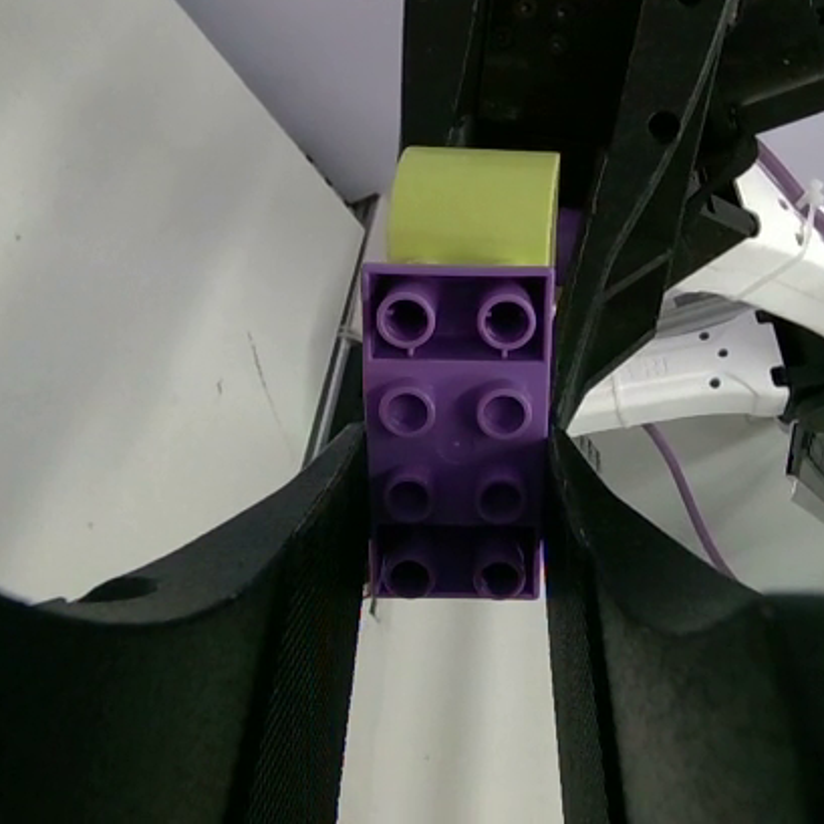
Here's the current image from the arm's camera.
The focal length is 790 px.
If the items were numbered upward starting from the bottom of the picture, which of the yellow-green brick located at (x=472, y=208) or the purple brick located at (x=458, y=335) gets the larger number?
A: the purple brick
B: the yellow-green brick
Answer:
B
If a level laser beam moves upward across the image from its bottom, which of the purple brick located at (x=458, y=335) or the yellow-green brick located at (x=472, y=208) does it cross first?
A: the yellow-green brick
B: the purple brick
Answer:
B
